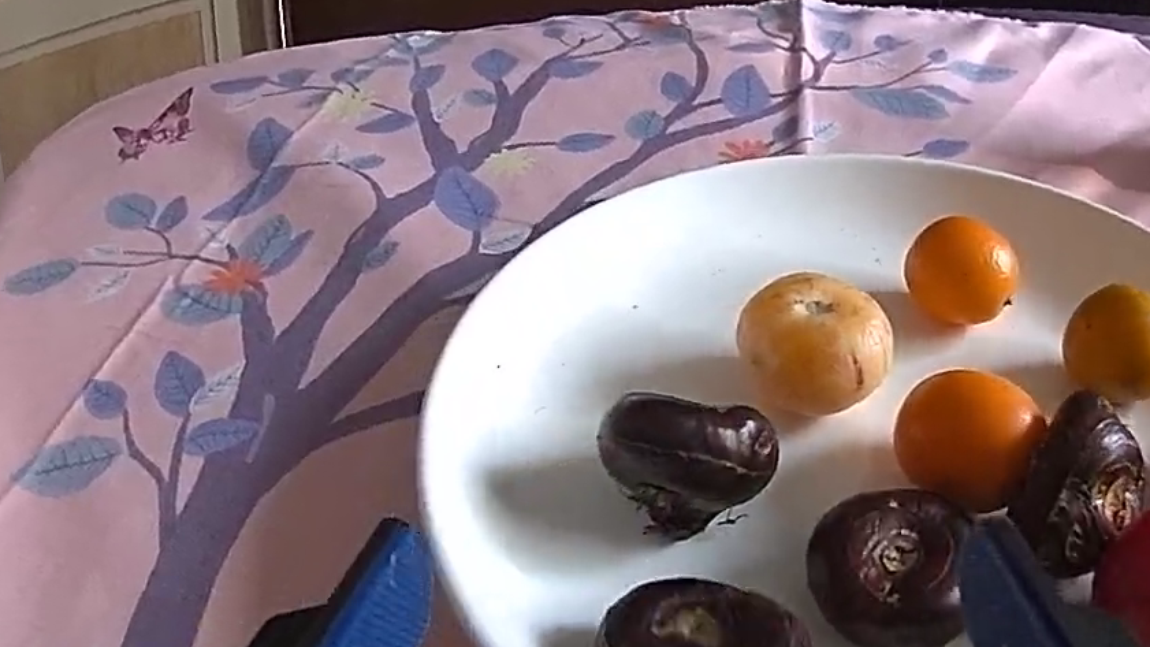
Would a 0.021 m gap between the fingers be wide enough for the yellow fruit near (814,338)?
no
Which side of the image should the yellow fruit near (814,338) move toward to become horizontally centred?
left
